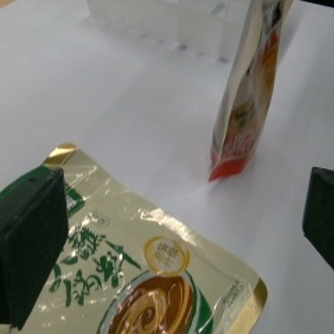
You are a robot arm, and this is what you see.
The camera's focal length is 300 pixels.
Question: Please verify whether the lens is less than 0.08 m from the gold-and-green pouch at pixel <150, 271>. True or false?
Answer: False.

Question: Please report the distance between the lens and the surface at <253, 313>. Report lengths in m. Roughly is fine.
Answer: 0.18 m.

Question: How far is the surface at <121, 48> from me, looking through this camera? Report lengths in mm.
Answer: 342 mm.

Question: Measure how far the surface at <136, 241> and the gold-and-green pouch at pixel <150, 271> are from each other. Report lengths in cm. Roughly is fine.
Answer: 2 cm.

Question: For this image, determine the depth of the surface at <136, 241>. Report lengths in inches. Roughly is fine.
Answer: 8 in.

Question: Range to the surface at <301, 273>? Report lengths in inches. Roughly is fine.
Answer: 8 in.

